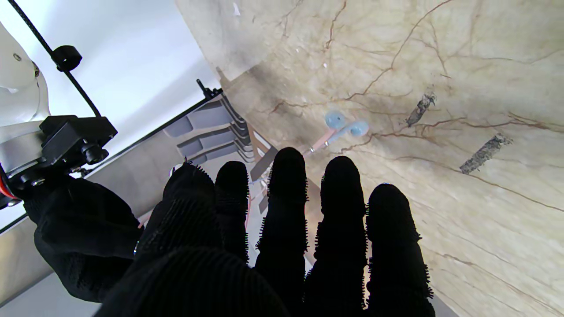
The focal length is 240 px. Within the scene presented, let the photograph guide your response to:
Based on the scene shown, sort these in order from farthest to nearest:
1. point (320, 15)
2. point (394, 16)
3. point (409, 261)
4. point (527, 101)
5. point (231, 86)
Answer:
point (231, 86) → point (320, 15) → point (394, 16) → point (527, 101) → point (409, 261)

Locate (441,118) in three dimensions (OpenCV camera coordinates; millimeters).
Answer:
(125, -36, 180)

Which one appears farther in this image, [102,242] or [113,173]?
[113,173]

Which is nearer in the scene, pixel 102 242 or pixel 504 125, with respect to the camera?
pixel 504 125

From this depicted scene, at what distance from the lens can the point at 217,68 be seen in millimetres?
741

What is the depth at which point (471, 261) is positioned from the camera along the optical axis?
0.257 metres

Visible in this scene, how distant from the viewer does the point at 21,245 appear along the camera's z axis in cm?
81.1

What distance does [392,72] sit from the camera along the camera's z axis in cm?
19.3

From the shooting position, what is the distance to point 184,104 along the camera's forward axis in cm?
156.4

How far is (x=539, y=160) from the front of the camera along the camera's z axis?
0.140 meters

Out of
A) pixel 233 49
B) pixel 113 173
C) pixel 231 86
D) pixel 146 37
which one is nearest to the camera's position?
pixel 233 49

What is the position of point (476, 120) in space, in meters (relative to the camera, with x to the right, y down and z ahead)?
(0.134, -0.031, 0.159)

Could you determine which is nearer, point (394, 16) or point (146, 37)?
point (394, 16)

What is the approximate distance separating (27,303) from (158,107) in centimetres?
113.3

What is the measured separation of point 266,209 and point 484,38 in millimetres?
562

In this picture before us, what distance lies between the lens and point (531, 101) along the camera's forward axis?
0.126 m

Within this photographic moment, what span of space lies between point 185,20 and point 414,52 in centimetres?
72.9

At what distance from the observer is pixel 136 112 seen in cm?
145.6

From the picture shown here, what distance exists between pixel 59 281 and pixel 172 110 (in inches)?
43.93

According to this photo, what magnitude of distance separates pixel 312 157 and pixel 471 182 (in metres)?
0.324

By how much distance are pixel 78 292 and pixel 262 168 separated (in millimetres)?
592

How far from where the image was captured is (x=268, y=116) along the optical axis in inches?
22.92

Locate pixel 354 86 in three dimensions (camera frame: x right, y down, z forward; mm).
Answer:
(80, -82, 245)
